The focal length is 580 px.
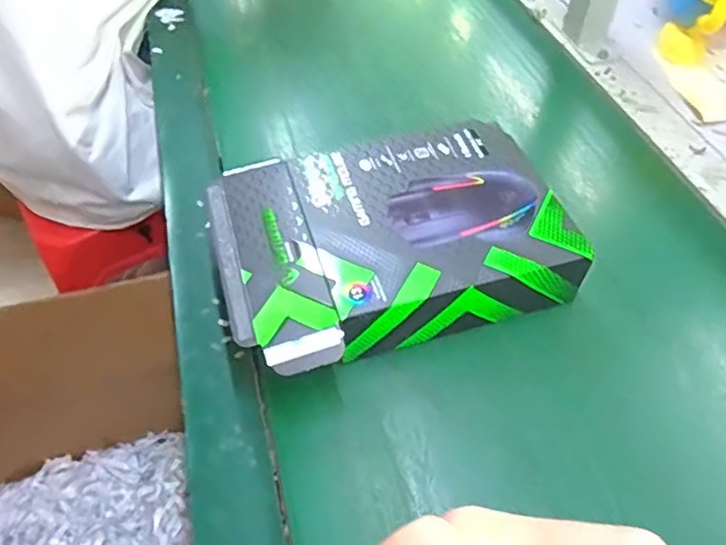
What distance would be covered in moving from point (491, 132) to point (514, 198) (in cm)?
7.8

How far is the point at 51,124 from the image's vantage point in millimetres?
680

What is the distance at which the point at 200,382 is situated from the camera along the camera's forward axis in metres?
0.393

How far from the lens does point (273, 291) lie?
381 mm

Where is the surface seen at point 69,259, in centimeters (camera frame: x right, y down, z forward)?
(-43.0, -1.9, 85.1)

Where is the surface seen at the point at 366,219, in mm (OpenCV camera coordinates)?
(3, -38, 415)

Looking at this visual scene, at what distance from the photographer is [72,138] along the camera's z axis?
27.18 inches

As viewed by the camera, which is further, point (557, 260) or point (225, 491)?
point (557, 260)

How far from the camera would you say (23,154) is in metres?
0.737

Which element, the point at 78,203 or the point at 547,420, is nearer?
the point at 547,420

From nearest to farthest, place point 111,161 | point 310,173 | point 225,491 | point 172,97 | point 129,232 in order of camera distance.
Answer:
point 225,491 → point 310,173 → point 172,97 → point 111,161 → point 129,232

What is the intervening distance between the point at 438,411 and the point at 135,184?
22.36 inches

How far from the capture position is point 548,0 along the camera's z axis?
725 millimetres

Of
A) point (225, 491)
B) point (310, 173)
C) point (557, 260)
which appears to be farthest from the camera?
point (310, 173)

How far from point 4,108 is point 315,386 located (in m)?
0.577

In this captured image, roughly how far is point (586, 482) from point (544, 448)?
30 mm

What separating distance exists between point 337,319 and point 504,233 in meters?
0.134

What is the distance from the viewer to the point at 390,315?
376 mm

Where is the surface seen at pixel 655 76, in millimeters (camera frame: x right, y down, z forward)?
(309, -208, 615)

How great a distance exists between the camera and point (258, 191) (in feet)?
1.424

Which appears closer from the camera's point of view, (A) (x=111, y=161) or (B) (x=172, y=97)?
(B) (x=172, y=97)

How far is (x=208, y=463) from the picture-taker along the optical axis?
359 millimetres

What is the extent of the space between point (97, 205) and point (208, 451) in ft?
1.777
